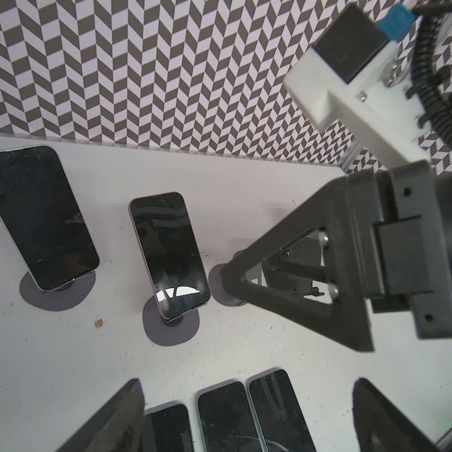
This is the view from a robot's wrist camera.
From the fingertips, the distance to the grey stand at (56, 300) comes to 36 cm.
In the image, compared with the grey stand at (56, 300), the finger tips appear lower.
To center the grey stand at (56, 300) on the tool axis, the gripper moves 25 cm to the left and 13 cm down.
